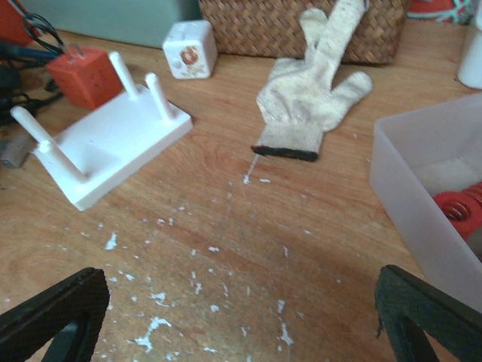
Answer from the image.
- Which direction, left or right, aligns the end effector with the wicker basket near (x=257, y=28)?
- right
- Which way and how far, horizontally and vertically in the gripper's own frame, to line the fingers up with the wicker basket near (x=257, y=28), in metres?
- right: 0.017 m and up: 0.077 m
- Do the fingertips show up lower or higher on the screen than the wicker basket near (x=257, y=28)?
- lower
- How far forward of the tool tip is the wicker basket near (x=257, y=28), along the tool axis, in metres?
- 0.362 m
